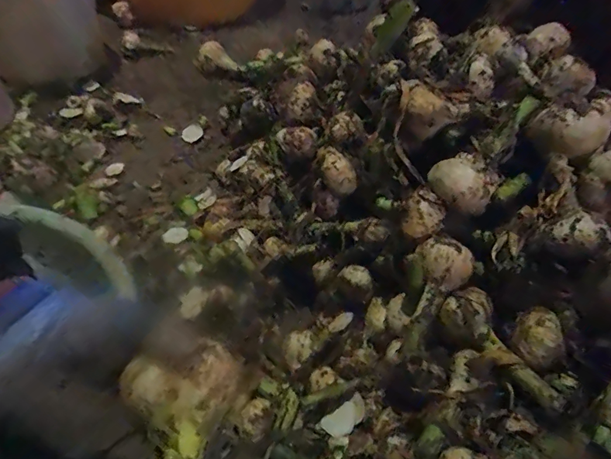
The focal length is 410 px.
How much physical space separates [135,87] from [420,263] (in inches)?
35.69

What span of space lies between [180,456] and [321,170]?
326 mm

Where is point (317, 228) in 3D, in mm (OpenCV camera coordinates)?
(15, -2, 514)

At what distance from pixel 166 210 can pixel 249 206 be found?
149 millimetres

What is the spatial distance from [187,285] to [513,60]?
45.5cm

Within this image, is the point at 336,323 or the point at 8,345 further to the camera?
the point at 336,323

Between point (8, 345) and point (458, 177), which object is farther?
point (458, 177)

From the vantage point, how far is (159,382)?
0.235m

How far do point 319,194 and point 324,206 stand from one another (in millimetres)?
18

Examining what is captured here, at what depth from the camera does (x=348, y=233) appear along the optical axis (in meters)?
0.485

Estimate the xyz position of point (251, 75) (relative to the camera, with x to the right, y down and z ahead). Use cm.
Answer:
(-11.6, -33.8, 92.1)

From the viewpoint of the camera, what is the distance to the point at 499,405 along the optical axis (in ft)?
1.067

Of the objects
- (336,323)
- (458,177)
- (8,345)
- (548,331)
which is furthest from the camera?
(336,323)

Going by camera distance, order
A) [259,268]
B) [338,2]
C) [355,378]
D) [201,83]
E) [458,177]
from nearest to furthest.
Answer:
1. [458,177]
2. [355,378]
3. [259,268]
4. [201,83]
5. [338,2]

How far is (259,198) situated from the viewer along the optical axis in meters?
0.587

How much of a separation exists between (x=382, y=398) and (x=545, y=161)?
0.878ft

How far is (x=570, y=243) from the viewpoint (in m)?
0.308

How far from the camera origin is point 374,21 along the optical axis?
531mm

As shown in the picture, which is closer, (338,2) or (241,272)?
(241,272)

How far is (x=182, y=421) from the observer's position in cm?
23.4

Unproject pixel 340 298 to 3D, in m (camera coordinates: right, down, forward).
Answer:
(0.043, 0.082, 0.491)

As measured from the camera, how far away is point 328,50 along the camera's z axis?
590 mm

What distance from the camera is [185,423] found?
234 mm
